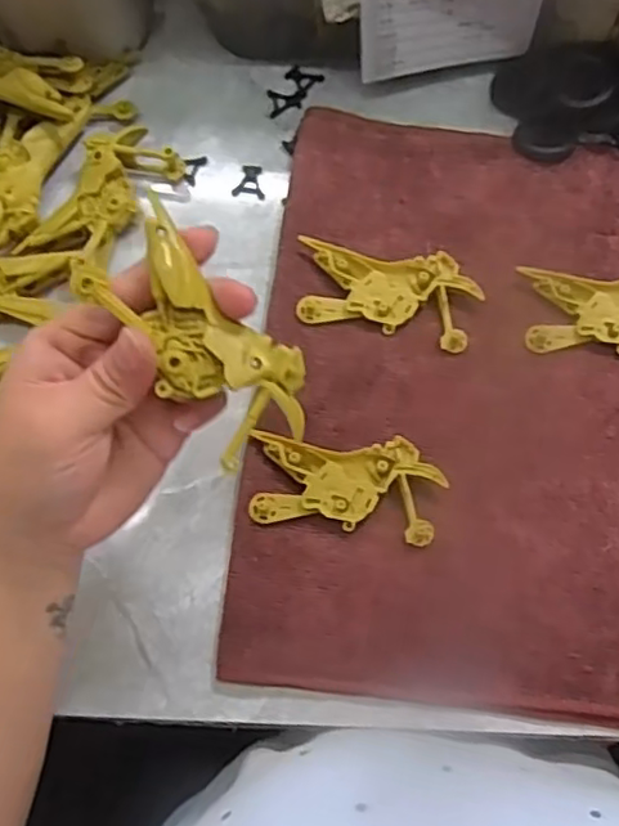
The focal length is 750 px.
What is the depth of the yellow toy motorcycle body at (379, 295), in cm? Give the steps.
Edge pixels: (304, 251), (480, 288)
Physical size ≈ 10.4 cm
Apparent size = √((480 - 304)² + (288 - 251)²) = 180 px
Distance from the camera = focal length × physical size / apparent size = 750 × 10.4 / 180 = 43.3 cm
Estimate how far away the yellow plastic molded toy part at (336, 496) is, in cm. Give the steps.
Edge pixels: (262, 456), (448, 483)
Physical size ≈ 10.1 cm
Apparent size = √((448 - 262)² + (483 - 456)²) = 188 px
Distance from the camera = focal length × physical size / apparent size = 750 × 10.1 / 188 = 40.3 cm
